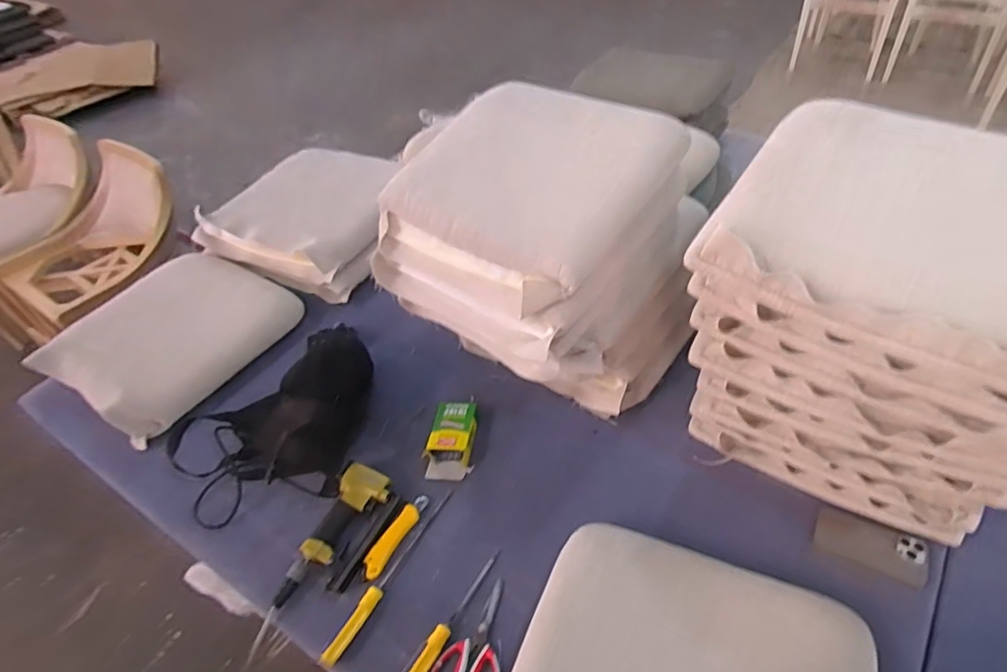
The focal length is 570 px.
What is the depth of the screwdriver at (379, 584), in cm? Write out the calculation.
Edge pixels: (447, 492), (324, 667)
Physical size across the view ≈ 34.9 cm
Size in pixels = √((447 - 324)² + (667 - 492)²) = 214 px
Distance = focal length · physical size / size in pixels = 570 · 34.9 / 214 = 93.0 cm
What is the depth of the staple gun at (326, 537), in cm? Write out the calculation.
Edge pixels: (364, 464), (277, 610)
Physical size across the view ≈ 28.9 cm
Size in pixels = √((364 - 277)² + (610 - 464)²) = 170 px
Distance = focal length · physical size / size in pixels = 570 · 28.9 / 170 = 96.9 cm
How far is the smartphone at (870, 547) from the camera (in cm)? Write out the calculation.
Edge pixels: (815, 524), (928, 567)
Physical size across the view ≈ 19.5 cm
Size in pixels = √((928 - 815)² + (567 - 524)²) = 121 px
Distance = focal length · physical size / size in pixels = 570 · 19.5 / 121 = 91.9 cm
